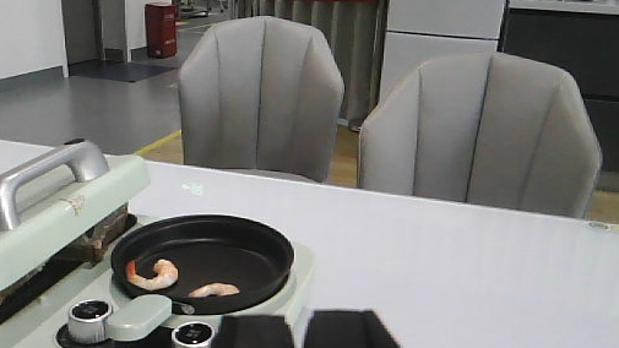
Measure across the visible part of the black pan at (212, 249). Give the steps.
True size ≈ 15.8 cm
Edges: (112, 264), (292, 264)
Size in the image = 292 - 112 = 180 px
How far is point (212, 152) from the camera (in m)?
1.852
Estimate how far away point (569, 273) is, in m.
0.714
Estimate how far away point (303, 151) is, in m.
1.824
